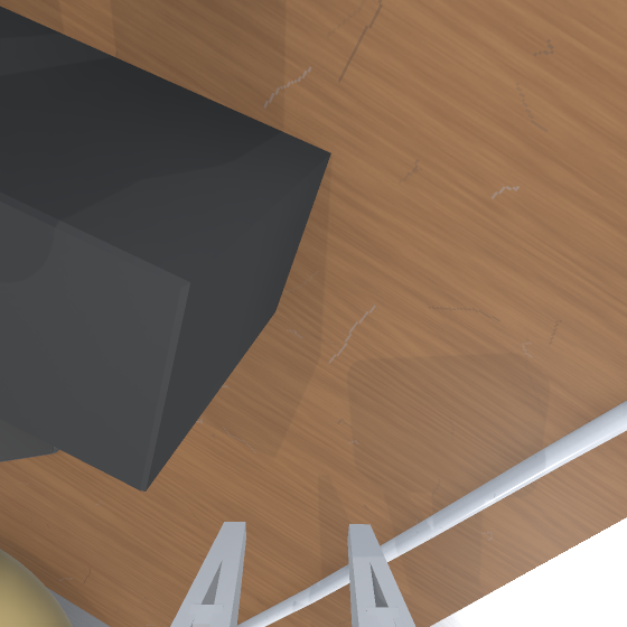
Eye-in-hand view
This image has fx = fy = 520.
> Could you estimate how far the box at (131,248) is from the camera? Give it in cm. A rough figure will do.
7 centimetres
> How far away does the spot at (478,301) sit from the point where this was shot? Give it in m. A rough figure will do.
0.13 metres
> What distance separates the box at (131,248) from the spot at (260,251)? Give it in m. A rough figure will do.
0.03 metres
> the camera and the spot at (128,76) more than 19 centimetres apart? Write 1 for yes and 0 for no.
0
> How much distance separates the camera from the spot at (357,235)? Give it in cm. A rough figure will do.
13 centimetres
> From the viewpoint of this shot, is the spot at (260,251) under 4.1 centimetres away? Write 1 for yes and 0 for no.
0
